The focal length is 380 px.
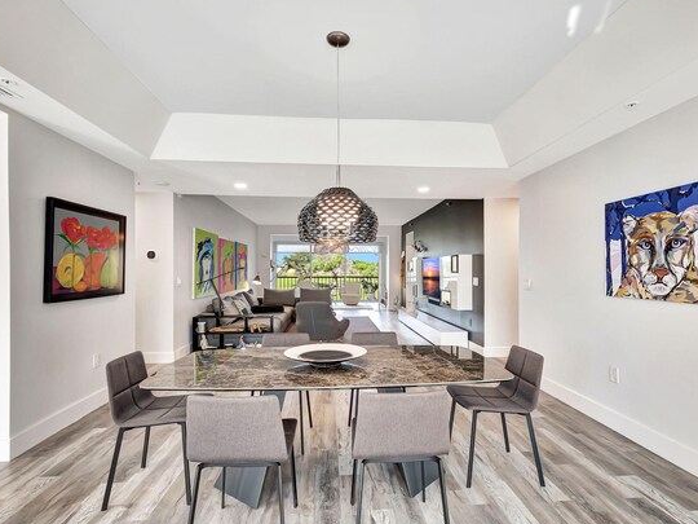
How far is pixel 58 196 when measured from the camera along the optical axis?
10.3ft

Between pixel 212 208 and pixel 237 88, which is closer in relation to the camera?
pixel 237 88

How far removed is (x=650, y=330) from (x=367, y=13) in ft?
9.52

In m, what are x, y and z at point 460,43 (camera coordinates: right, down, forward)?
(0.72, -1.39, 2.42)

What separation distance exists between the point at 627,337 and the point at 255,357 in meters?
2.85

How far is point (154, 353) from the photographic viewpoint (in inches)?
209

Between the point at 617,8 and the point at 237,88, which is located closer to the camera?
the point at 617,8

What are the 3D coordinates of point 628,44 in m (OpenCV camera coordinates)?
(1.60, -1.24, 2.15)

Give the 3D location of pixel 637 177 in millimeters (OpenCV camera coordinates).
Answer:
(2212, -644, 2860)

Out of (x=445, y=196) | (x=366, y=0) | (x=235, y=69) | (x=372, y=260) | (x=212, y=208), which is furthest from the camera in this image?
(x=372, y=260)

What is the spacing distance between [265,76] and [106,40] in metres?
1.00

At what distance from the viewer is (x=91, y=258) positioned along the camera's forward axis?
11.4 feet

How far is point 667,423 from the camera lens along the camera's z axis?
259 cm

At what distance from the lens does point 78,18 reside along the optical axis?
225cm

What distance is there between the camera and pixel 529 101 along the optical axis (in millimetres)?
3066

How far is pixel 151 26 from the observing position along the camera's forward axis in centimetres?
231

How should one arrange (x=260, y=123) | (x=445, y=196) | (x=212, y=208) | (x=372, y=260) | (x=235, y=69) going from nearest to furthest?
(x=235, y=69) → (x=260, y=123) → (x=445, y=196) → (x=212, y=208) → (x=372, y=260)

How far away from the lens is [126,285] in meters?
4.07

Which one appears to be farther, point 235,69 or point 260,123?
point 260,123

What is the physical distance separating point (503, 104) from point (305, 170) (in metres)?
1.94

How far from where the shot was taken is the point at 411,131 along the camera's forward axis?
12.1 ft

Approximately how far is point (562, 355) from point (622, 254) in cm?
126

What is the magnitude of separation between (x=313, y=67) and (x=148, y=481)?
9.67ft
